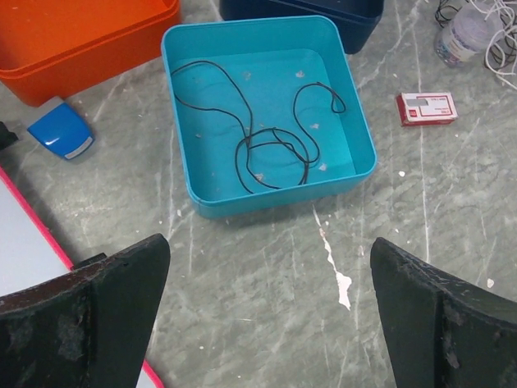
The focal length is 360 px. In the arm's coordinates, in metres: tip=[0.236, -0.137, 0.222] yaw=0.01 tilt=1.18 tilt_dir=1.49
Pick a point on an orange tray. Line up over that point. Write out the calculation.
Orange tray: pixel (36, 32)
Where the gripper would land: (232, 275)
Gap right in the image ≈ -0.218 m
Gap up in the image ≈ 0.245 m
Image right, in the arm's axes = (cos(yaw), sin(yaw)) = (cos(0.01), sin(0.01)) = (1.000, 0.010)
Image up, in the arm's axes = (-sin(yaw), cos(yaw)) = (-0.010, 1.000)
Move = gap right × image right + gap up × image up = -0.218 × (1.000, 0.010) + 0.245 × (-0.010, 1.000) = (-0.220, 0.243) m
New position = tip + move = (0.236, -0.137) + (-0.220, 0.243) = (0.016, 0.106) m
Distance to move = √((-0.220)² + 0.243²) = 0.328 m
Lined up to begin with (within 0.02 m)? 0.328 ≥ 0.02, so no
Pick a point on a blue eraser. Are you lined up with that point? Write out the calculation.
Blue eraser: pixel (55, 125)
Where the gripper would land: (232, 275)
Gap right in the image ≈ -0.174 m
Gap up in the image ≈ 0.133 m
Image right, in the arm's axes = (cos(yaw), sin(yaw)) = (cos(0.01), sin(0.01)) = (1.000, 0.010)
Image up, in the arm's axes = (-sin(yaw), cos(yaw)) = (-0.010, 1.000)
Move = gap right × image right + gap up × image up = -0.174 × (1.000, 0.010) + 0.133 × (-0.010, 1.000) = (-0.175, 0.131) m
New position = tip + move = (0.236, -0.137) + (-0.175, 0.131) = (0.061, -0.006) m
Distance to move = √((-0.175)² + 0.131²) = 0.219 m
Lined up (within 0.02 m)? 0.219 ≥ 0.02, so no
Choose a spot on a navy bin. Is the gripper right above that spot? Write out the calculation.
Navy bin: pixel (350, 18)
Where the gripper would land: (232, 275)
Gap right in the image ≈ 0.111 m
Gap up in the image ≈ 0.274 m
Image right, in the arm's axes = (cos(yaw), sin(yaw)) = (cos(0.01), sin(0.01)) = (1.000, 0.010)
Image up, in the arm's axes = (-sin(yaw), cos(yaw)) = (-0.010, 1.000)
Move = gap right × image right + gap up × image up = 0.111 × (1.000, 0.010) + 0.274 × (-0.010, 1.000) = (0.108, 0.275) m
New position = tip + move = (0.236, -0.137) + (0.108, 0.275) = (0.344, 0.138) m
Distance to move = √(0.108² + 0.275²) = 0.295 m
Lined up (within 0.02 m)? 0.295 ≥ 0.02, so no
